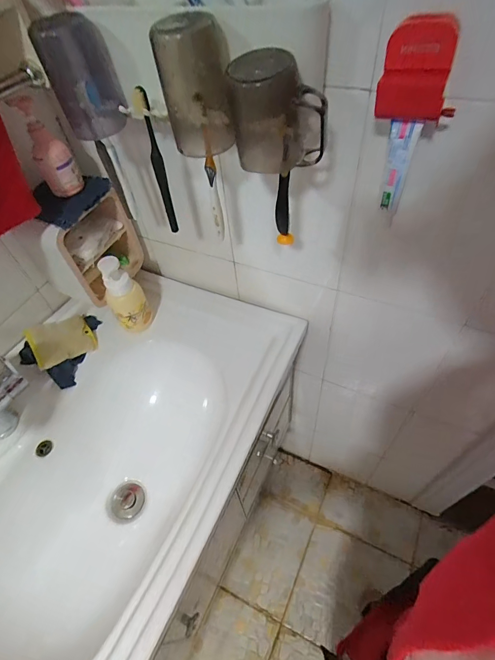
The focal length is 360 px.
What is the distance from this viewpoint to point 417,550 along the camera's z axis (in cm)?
109.3

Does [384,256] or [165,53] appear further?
[384,256]

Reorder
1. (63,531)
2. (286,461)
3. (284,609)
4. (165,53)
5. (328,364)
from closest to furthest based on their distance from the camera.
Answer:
(165,53), (63,531), (328,364), (284,609), (286,461)

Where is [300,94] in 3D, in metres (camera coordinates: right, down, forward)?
(0.048, -0.210, 0.323)

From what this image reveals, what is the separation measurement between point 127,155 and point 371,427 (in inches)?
31.90

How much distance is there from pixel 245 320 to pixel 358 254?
0.855 ft

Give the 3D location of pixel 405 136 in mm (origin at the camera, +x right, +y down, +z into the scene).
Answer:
(160, -197, 368)

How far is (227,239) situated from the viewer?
643 millimetres

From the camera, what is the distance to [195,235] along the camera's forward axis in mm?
671

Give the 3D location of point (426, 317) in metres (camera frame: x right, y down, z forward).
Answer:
(0.287, -0.019, 0.580)

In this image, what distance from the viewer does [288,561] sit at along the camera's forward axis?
1114mm

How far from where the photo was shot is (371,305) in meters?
0.613

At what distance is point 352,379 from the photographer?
0.799 meters

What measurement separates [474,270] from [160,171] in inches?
17.61

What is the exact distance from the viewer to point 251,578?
1.088m

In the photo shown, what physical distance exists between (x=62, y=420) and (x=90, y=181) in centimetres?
42.0

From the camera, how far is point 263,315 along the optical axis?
28.28 inches

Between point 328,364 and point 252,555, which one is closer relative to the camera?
point 328,364

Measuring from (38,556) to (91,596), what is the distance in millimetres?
107

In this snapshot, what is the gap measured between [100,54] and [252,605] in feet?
4.279

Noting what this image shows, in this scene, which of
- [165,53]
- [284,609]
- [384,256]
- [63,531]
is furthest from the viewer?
[284,609]

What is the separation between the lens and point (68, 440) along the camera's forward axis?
654 millimetres

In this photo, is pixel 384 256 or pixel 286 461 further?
pixel 286 461
